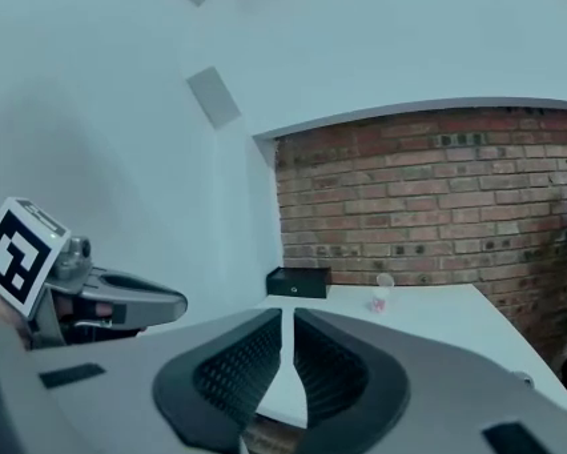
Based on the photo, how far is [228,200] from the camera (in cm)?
79.7

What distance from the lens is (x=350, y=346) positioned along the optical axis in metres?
0.071

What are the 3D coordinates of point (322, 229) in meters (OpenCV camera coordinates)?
(0.169, 0.012, 0.855)

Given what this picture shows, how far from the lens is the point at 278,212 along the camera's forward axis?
93.7cm

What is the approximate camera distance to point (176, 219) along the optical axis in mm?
639

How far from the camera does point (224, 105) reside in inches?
27.67

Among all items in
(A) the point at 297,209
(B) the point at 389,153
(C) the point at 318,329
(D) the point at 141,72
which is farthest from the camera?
(A) the point at 297,209

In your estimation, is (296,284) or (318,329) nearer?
(318,329)

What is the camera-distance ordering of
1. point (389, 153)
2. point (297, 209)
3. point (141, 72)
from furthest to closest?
1. point (297, 209)
2. point (389, 153)
3. point (141, 72)

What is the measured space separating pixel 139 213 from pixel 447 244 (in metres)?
1.070

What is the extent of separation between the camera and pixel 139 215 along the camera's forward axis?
52.1 cm

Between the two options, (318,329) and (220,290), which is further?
(220,290)

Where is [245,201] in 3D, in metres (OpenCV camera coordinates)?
(-0.147, -0.097, 0.764)

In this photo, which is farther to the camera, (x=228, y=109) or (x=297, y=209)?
(x=297, y=209)

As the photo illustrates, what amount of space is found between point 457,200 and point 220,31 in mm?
1243

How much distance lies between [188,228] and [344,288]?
655 mm

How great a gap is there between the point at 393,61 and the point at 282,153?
59.3 cm

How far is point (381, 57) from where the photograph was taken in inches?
21.12

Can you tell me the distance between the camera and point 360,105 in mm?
597

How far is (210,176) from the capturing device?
78.2 centimetres

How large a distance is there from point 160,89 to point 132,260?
1.875 feet

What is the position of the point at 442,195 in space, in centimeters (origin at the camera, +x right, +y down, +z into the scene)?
(60.7, -11.5, 63.7)

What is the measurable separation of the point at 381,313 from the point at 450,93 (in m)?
0.759
